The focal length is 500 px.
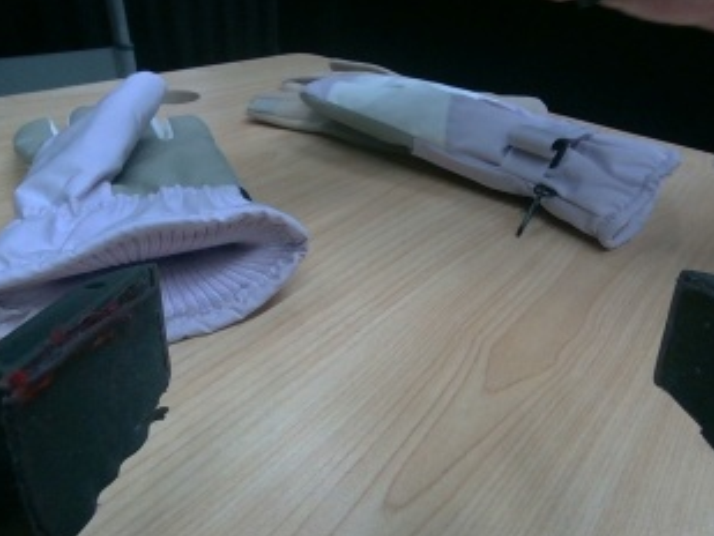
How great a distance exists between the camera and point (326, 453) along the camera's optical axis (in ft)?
0.493

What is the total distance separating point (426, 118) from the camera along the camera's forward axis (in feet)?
1.015

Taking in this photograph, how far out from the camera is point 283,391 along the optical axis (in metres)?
0.170

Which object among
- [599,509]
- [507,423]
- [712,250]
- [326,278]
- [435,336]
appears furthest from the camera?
[712,250]

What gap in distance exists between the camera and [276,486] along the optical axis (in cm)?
14.1

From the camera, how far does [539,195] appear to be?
279mm

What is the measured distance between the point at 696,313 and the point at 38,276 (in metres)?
0.176

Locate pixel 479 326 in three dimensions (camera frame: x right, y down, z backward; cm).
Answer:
(5.1, 2.4, -20.6)

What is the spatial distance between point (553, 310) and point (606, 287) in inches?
1.50

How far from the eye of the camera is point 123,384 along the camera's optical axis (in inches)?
2.95

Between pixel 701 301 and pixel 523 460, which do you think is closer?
pixel 701 301

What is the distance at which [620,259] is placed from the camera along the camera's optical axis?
25.8 cm

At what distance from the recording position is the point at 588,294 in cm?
23.0

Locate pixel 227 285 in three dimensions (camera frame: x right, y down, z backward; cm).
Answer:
(-5.0, 0.7, -19.6)

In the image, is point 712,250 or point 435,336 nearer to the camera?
point 435,336

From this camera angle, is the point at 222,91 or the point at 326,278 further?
the point at 222,91

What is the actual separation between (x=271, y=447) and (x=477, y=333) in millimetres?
94

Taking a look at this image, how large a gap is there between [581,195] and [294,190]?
16.2cm

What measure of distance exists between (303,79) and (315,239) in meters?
0.285

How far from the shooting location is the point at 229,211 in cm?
18.6

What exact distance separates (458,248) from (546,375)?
0.091 meters

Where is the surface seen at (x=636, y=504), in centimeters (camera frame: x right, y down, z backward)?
(8.1, 6.8, -14.2)

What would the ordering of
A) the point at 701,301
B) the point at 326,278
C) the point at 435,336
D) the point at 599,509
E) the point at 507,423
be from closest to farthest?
the point at 701,301, the point at 599,509, the point at 507,423, the point at 435,336, the point at 326,278
